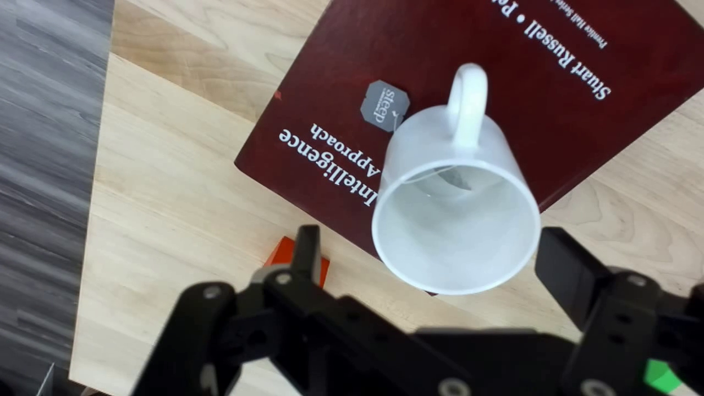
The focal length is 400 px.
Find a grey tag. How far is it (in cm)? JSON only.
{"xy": [384, 105], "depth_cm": 25.5}
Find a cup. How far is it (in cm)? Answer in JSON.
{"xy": [457, 231], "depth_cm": 24.3}
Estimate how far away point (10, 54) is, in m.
1.324
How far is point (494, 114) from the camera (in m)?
0.249
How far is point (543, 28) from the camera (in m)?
0.222
